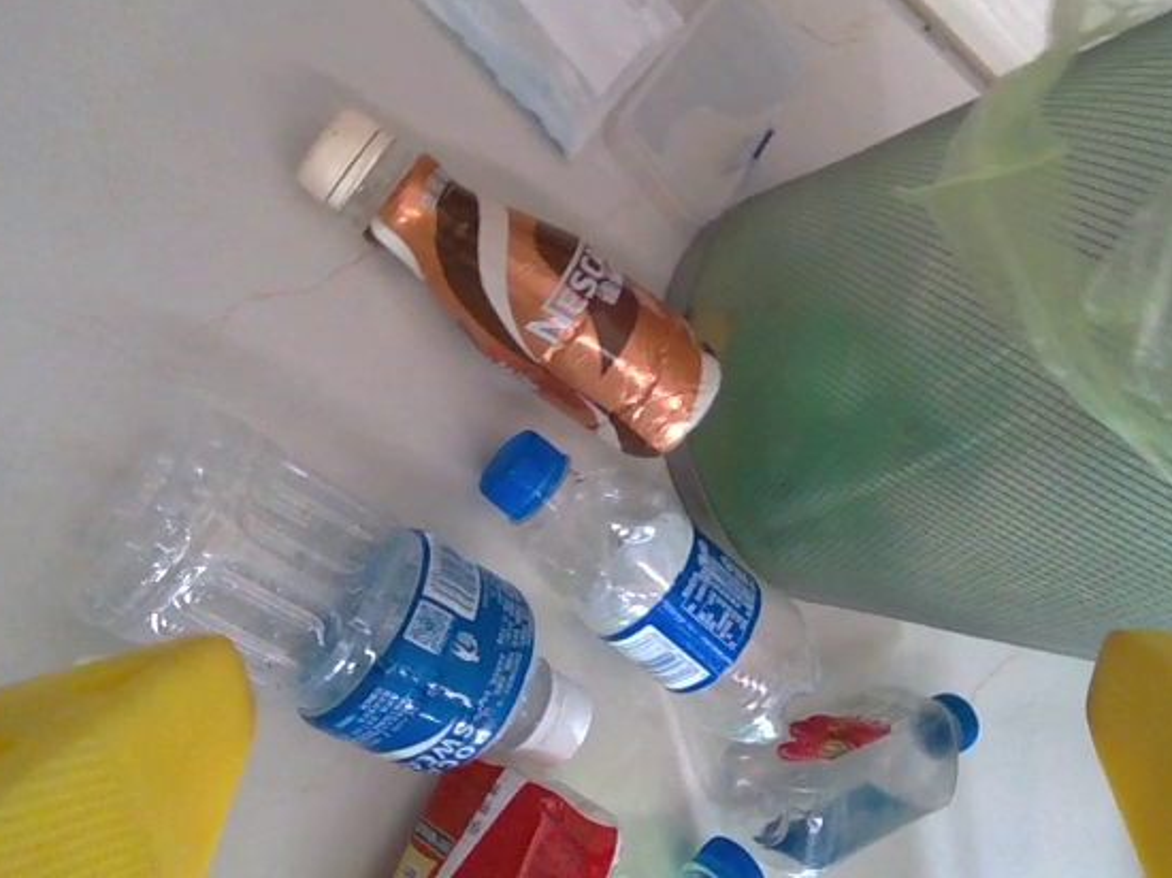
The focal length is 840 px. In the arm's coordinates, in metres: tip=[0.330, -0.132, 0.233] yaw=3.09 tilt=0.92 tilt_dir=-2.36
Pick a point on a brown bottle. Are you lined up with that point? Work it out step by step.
Brown bottle: pixel (535, 297)
Spot straight below the gripper: (230, 587)
Offset right in the image ≈ 0.085 m
Offset up in the image ≈ 0.092 m
Image right, in the arm's axes = (cos(yaw), sin(yaw)) = (cos(3.09), sin(3.09)) = (-0.999, 0.052)
Image up, in the arm's axes = (-sin(yaw), cos(yaw)) = (-0.052, -0.999)
Move = offset right × image right + offset up × image up = 0.085 × (-0.999, 0.052) + 0.092 × (-0.052, -0.999) = (-0.090, -0.087) m
New position = tip + move = (0.330, -0.132) + (-0.090, -0.087) = (0.240, -0.219) m
Distance to move = √((-0.090)² + (-0.087)²) = 0.125 m
Lined up (within 0.02 m)? 0.125 ≥ 0.02, so no
